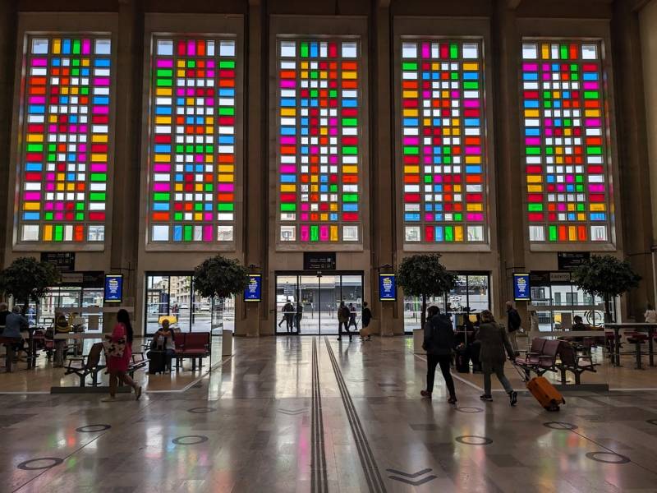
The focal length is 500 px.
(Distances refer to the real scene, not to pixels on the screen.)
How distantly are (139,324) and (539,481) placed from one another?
22.5 metres

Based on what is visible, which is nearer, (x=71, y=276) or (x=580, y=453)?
(x=580, y=453)

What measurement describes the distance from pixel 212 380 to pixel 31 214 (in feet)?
62.7

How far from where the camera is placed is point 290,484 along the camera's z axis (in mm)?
4570

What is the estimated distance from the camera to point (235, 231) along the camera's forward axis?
82.0 ft

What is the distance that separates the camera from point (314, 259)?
24969mm

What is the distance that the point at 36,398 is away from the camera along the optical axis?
8.82 m

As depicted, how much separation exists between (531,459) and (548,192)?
2326 cm

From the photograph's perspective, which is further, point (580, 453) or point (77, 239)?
point (77, 239)

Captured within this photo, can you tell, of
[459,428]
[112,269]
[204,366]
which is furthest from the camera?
[112,269]

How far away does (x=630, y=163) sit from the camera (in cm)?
2573

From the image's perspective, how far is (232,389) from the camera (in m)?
9.54

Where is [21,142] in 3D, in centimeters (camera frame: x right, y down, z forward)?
(-1524, -516, 2495)

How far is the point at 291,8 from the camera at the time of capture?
85.7ft

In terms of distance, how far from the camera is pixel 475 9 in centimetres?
2647

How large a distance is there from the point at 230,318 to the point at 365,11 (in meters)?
17.2

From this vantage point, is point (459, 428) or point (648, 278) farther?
point (648, 278)

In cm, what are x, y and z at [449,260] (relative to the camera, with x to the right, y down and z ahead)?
(605, 68, 2511)

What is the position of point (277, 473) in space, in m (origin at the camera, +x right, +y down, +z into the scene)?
(-0.49, 2.19, 4.85)

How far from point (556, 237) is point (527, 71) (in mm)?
8871

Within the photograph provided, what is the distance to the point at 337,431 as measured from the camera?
21.1ft

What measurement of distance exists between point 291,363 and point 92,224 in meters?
16.0

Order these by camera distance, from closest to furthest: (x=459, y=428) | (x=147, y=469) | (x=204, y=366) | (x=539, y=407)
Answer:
(x=147, y=469), (x=459, y=428), (x=539, y=407), (x=204, y=366)
